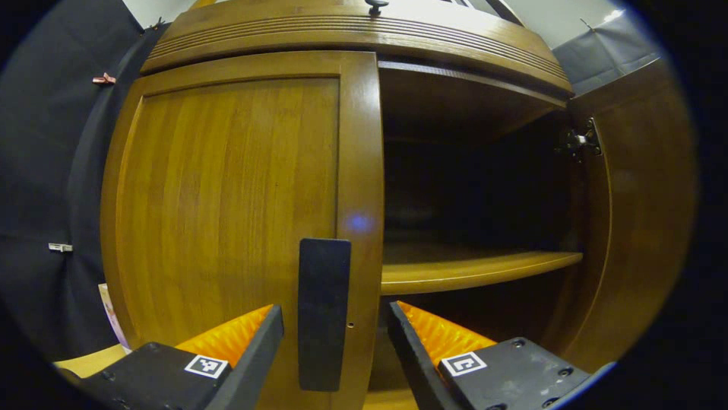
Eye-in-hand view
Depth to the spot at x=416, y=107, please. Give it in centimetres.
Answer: approximately 30.1 centimetres
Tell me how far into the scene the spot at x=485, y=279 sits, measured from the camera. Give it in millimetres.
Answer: approximately 207 millimetres
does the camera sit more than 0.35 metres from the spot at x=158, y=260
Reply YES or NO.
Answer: NO
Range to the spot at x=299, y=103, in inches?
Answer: approximately 6.9 inches
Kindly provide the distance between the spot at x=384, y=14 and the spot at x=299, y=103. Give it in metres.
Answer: approximately 0.167 metres
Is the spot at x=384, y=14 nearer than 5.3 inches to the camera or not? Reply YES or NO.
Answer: NO
